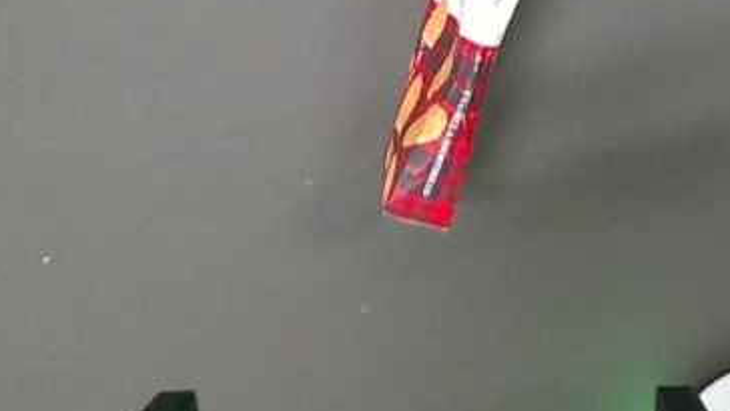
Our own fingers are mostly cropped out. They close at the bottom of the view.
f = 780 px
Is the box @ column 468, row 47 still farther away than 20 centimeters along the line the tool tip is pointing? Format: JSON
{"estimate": true}
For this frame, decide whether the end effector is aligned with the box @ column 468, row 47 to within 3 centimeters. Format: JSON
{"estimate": false}
